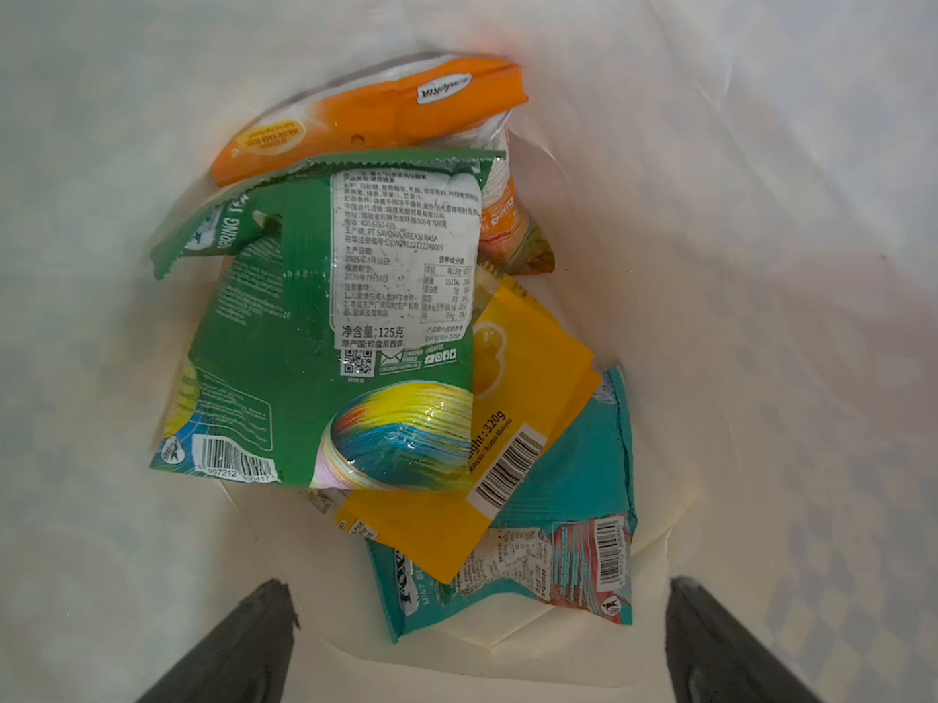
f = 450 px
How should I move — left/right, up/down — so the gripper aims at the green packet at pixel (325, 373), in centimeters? 5.2 centimeters left and 1.0 centimeters up
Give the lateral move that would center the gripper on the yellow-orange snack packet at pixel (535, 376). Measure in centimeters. 3.0 centimeters right
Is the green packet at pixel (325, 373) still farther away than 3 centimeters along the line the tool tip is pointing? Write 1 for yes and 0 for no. 1
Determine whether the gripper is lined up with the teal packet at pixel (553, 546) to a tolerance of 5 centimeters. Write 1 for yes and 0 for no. 0
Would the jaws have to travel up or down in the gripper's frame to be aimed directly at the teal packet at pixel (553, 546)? down
